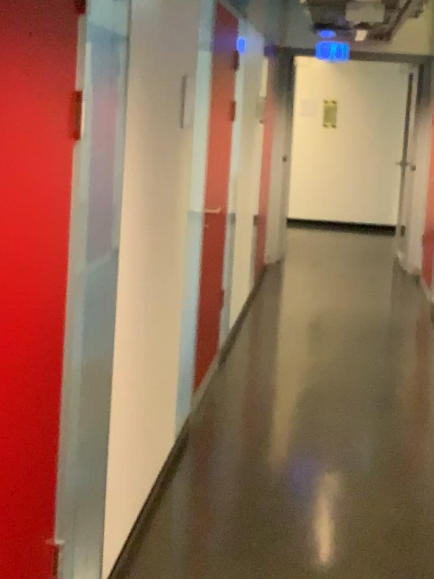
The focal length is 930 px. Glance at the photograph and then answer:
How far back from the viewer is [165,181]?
354 cm

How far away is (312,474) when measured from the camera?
4.13m

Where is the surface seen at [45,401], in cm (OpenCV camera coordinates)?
(-41, 26, 229)

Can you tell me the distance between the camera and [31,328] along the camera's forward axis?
2.11 metres

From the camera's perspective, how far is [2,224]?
72.4 inches

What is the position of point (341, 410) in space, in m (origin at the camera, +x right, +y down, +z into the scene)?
(0.66, 0.63, 4.93)

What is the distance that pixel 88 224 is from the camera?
278 centimetres

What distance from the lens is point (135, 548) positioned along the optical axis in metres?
3.44

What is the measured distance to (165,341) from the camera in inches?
151

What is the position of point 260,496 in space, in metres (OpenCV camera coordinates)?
(0.18, 0.84, 3.90)

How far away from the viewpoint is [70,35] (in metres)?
2.12

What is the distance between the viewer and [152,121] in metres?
3.23
